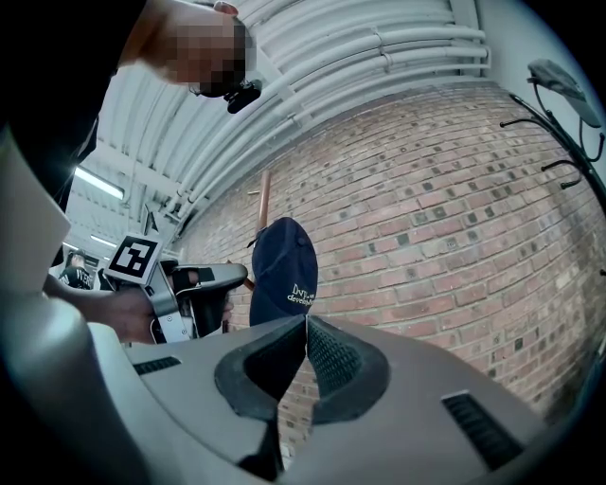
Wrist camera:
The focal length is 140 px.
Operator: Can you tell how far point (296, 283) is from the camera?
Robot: 23.6 centimetres
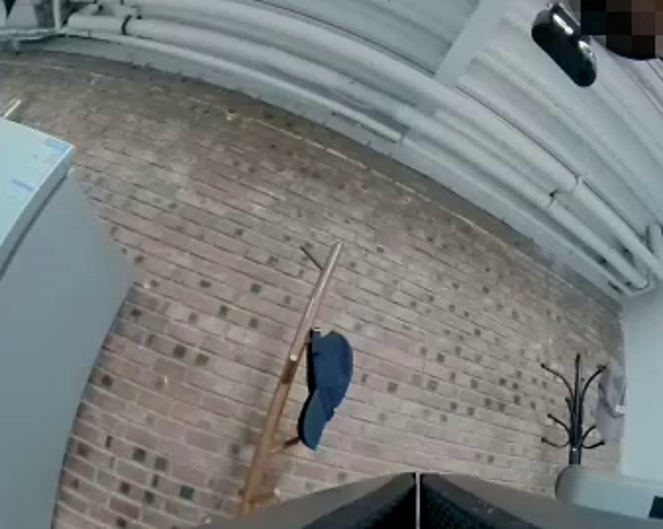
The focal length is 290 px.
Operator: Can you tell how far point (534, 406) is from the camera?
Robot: 105.6 centimetres
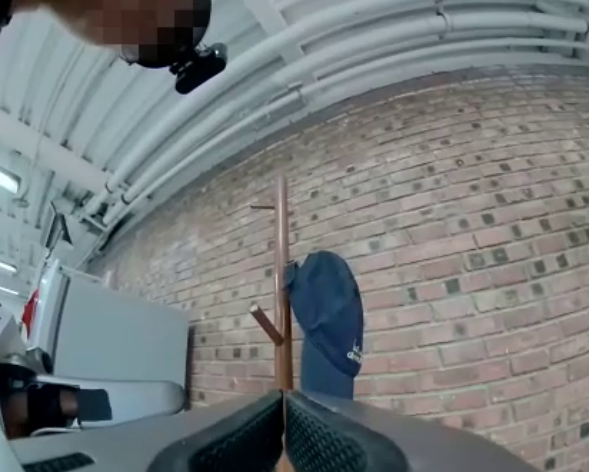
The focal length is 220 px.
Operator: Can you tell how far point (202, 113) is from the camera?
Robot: 128.1 centimetres
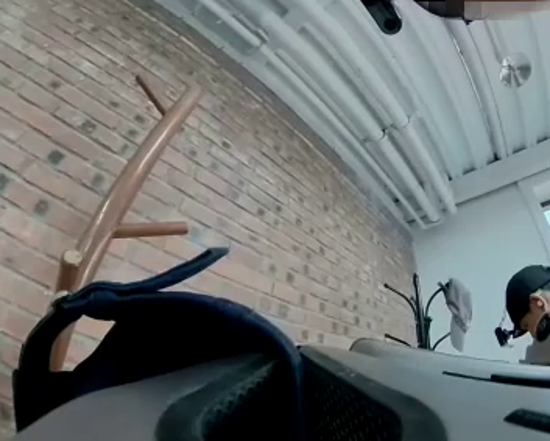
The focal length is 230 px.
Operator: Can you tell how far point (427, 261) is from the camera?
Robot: 184.0 centimetres
